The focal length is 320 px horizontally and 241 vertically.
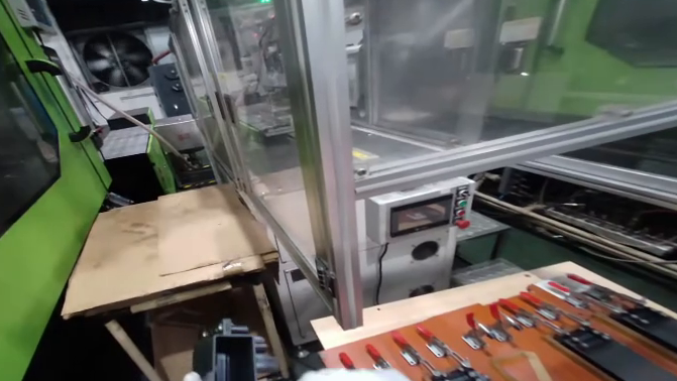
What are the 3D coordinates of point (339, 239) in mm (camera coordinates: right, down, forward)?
(-3, 69, 363)

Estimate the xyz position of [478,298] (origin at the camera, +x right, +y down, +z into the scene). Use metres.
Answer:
(0.356, 0.391, 1.043)

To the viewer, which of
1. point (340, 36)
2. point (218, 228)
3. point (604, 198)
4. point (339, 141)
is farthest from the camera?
point (604, 198)

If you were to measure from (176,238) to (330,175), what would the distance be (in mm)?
651

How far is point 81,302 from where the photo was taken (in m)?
0.559

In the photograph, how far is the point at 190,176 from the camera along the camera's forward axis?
3341 millimetres

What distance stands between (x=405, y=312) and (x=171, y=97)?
4.121 meters

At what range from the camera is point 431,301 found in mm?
1026

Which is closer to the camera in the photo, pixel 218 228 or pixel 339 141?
pixel 339 141

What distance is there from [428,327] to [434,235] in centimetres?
49.7

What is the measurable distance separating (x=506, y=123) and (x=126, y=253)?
241.8 cm

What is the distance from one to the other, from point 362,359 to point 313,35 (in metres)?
0.855

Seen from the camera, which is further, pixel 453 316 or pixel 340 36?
pixel 453 316

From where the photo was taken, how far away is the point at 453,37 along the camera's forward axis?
38.59 inches

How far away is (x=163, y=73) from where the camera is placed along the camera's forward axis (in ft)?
11.555

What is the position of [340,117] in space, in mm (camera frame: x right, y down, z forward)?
(-1, -82, 279)

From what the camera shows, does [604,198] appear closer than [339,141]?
No

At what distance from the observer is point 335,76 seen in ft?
0.840

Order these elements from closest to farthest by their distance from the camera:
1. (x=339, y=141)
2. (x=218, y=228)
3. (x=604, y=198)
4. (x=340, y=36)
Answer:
(x=340, y=36)
(x=339, y=141)
(x=218, y=228)
(x=604, y=198)

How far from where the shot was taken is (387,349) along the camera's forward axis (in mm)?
812

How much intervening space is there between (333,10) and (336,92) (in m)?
0.073

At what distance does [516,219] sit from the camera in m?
2.506

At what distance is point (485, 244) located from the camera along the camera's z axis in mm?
1783
